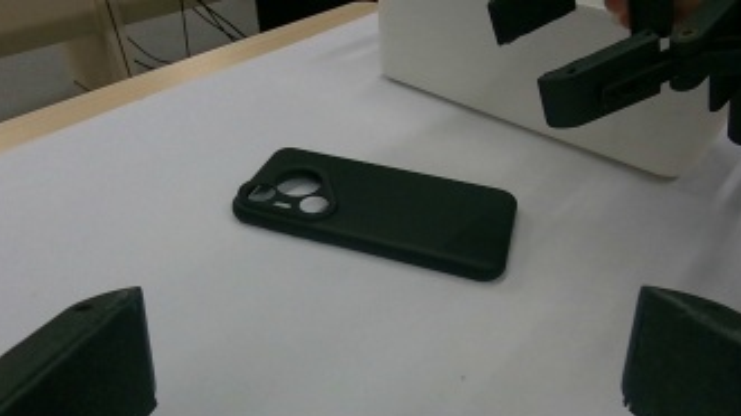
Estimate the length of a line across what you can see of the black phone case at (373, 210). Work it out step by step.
Physical size ≈ 16.3 cm
Edges: (244, 183), (509, 239)
Size in pixels = √((509 − 244)² + (239 − 183)²) = 271 px
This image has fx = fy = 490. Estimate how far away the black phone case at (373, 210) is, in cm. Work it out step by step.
Depth = focal length × physical size / size in pixels = 490 × 16.3 / 271 = 29.5 cm
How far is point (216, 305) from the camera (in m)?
0.250
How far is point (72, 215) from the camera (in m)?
0.301
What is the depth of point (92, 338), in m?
0.074
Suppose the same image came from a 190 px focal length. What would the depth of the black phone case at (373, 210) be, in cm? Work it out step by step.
Depth = focal length × physical size / size in pixels = 190 × 16.3 / 271 = 11.4 cm
